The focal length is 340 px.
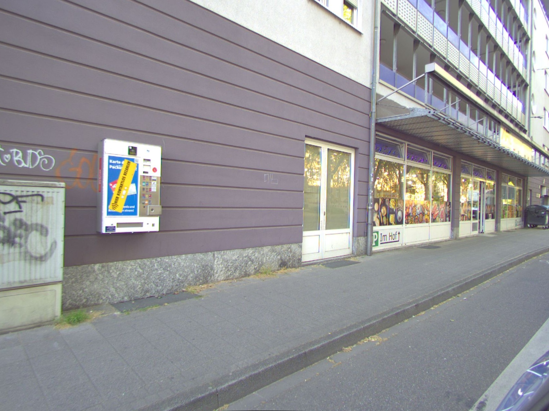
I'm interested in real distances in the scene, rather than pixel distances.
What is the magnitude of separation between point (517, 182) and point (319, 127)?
62.6 ft

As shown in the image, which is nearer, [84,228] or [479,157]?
[84,228]

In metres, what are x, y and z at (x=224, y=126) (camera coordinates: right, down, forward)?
(-0.77, -1.16, 5.17)

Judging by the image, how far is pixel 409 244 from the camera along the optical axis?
1001 cm

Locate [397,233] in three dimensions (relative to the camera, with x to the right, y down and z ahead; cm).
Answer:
(343, 74, 960)

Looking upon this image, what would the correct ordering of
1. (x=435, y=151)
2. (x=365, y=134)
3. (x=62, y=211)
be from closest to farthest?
(x=62, y=211), (x=365, y=134), (x=435, y=151)

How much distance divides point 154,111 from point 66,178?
1.34 metres

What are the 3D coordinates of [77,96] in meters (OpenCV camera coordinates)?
(-2.21, -1.18, 3.75)

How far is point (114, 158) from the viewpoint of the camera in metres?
3.81

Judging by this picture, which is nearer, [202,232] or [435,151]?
[202,232]

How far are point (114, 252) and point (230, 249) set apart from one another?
1.78 metres

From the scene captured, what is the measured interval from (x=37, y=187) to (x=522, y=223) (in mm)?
24969

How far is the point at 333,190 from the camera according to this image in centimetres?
754

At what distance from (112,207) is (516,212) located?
22.7 meters

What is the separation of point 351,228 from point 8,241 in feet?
21.3

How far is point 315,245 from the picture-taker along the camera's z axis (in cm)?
703

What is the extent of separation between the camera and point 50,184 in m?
3.29

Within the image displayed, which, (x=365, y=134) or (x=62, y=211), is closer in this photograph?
(x=62, y=211)

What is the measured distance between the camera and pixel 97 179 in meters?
3.92

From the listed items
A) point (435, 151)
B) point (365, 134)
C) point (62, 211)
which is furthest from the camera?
point (435, 151)

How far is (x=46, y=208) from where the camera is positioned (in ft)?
10.8

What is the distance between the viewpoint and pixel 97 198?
12.9 ft

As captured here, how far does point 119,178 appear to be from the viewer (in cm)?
385
